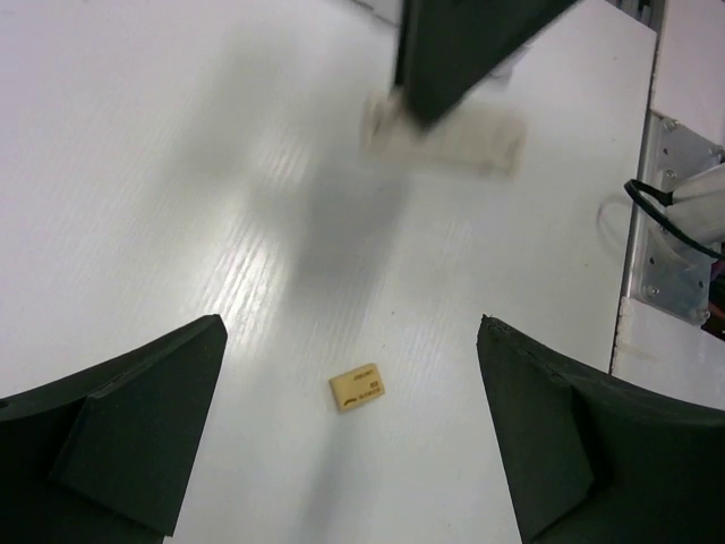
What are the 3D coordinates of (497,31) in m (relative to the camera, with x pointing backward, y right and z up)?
(-0.132, 0.039, 0.072)

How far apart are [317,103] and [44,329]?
23.7 cm

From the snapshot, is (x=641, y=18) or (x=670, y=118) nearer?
(x=670, y=118)

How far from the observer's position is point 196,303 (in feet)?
0.940

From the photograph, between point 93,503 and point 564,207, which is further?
point 564,207

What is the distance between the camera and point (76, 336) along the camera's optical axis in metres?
0.263

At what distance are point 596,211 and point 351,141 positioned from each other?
0.235 m

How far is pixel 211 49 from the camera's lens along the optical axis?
0.323 meters

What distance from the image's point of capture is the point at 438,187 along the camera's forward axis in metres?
0.359

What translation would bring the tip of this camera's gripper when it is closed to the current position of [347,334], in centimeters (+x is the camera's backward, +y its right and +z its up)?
(-16.3, -0.7, -2.5)

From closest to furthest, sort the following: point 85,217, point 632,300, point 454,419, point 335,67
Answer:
point 85,217 < point 454,419 < point 335,67 < point 632,300

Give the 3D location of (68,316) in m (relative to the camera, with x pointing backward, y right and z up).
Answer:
(-0.263, -0.179, -0.027)

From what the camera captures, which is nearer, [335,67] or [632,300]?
[335,67]

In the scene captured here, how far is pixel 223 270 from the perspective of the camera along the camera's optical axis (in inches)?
11.64

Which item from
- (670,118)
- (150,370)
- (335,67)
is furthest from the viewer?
(670,118)

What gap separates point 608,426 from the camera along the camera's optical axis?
0.069 metres

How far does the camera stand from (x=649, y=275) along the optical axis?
398 mm

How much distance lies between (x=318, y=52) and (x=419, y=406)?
28.2 centimetres

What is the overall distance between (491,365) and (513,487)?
1.33 inches

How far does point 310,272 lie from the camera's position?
0.313m

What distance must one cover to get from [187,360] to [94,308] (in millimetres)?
188

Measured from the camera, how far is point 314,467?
28.8 centimetres

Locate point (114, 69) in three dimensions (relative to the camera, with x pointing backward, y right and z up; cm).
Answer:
(-30.0, -17.2, 13.8)

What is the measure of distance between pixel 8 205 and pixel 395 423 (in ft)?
0.924

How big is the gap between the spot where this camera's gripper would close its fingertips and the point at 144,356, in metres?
0.064

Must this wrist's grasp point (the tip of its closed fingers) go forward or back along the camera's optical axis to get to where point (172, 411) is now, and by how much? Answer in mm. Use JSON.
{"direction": "back", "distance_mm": 37}

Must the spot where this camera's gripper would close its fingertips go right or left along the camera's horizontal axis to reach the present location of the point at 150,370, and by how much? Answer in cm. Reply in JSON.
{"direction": "left", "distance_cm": 4.3}
